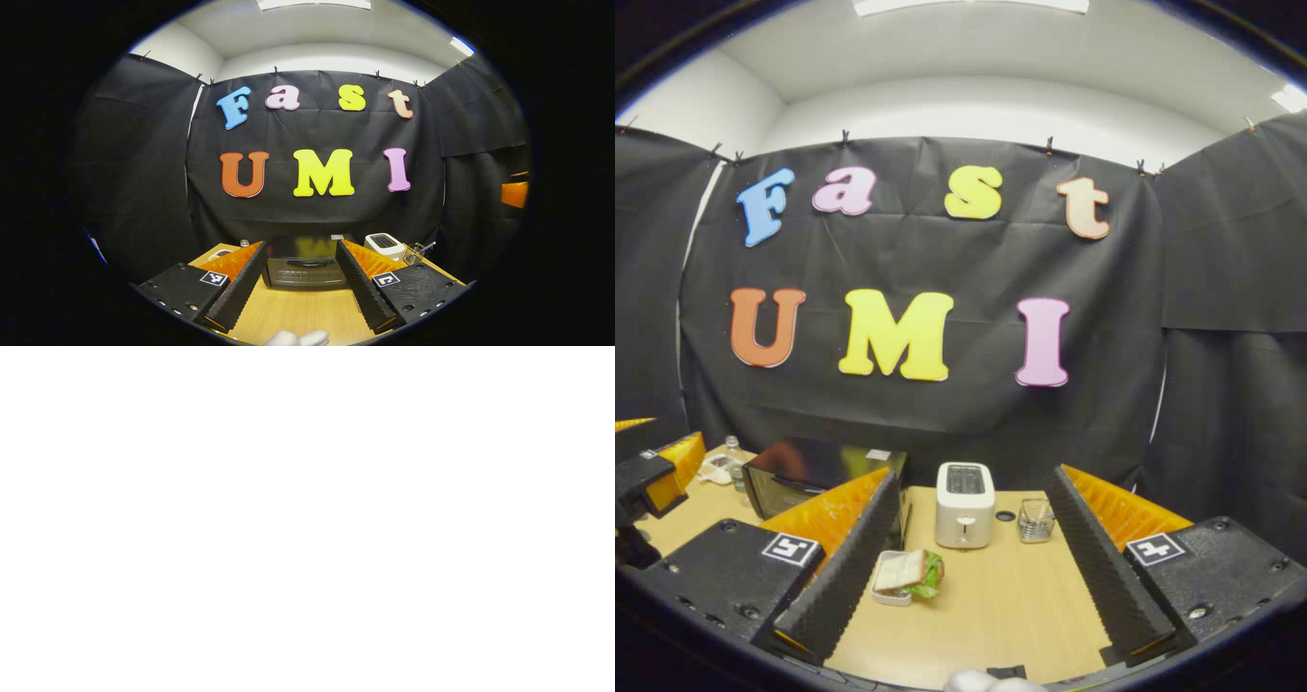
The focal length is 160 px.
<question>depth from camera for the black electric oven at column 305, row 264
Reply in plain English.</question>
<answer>Looks like 35.4 centimeters.</answer>
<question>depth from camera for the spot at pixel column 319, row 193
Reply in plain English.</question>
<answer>Looks like 79.6 centimeters.</answer>
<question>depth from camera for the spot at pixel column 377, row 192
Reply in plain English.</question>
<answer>Looks like 77.4 centimeters.</answer>
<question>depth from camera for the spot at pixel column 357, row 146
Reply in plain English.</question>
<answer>Looks like 81.6 centimeters.</answer>
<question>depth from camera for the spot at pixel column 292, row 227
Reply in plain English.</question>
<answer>Looks like 76.8 centimeters.</answer>
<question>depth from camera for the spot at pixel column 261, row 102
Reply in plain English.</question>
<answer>Looks like 83.1 centimeters.</answer>
